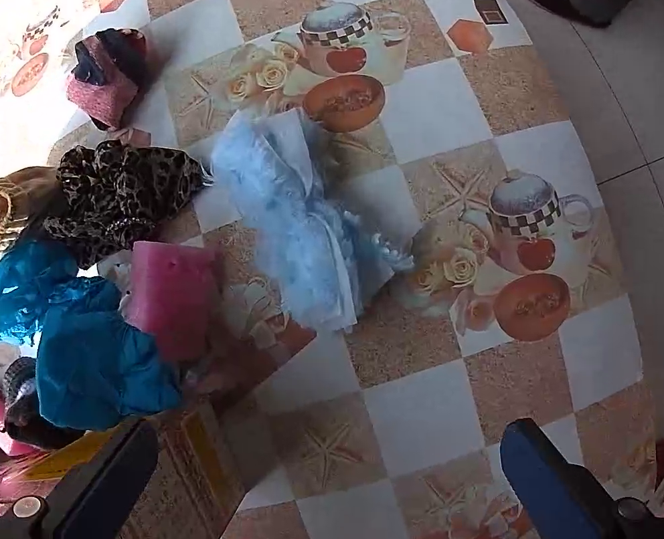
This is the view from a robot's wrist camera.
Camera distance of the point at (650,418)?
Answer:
Close to 219 mm.
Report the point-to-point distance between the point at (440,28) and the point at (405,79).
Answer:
Somewhere around 52 mm.
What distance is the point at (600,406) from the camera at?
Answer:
I'd estimate 226 mm.
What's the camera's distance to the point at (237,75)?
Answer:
About 258 mm.
